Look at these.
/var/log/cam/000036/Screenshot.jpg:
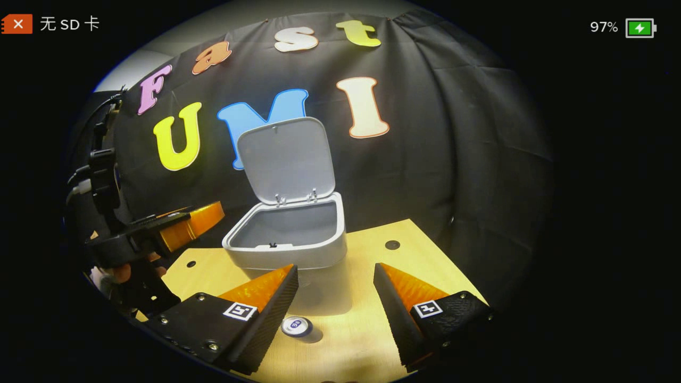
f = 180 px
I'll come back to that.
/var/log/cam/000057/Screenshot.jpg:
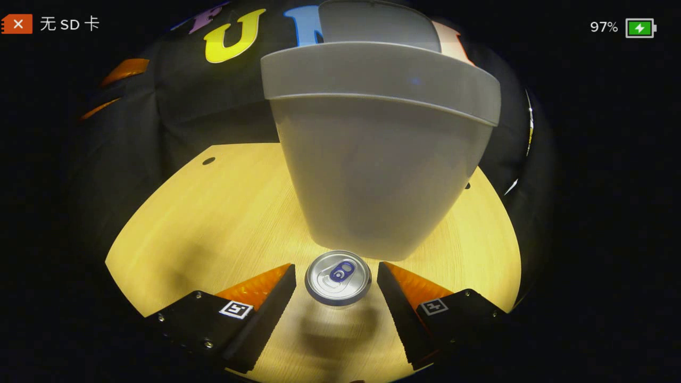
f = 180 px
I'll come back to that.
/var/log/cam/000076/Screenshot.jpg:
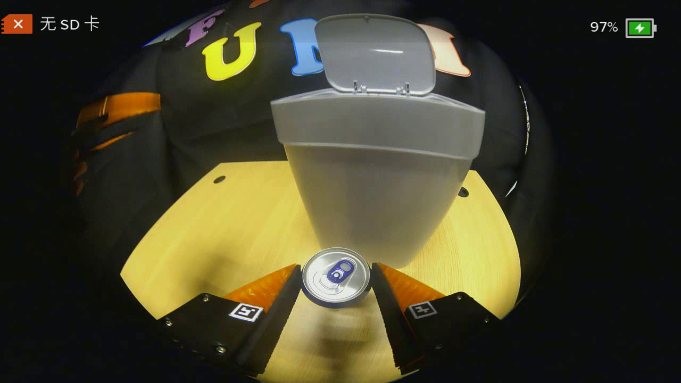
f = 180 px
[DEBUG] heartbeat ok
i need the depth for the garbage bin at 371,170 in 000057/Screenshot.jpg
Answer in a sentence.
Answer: The garbage bin at 371,170 in 000057/Screenshot.jpg sits about 125 mm away.
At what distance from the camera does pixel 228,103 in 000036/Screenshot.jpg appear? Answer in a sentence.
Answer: It's roughly 452 mm from the lens.
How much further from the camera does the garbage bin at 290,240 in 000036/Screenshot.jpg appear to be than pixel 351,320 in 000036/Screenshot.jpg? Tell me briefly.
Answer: About 123 mm further away.
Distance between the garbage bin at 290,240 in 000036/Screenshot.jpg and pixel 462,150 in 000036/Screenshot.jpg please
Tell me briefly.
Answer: Somewhere around 753 mm.
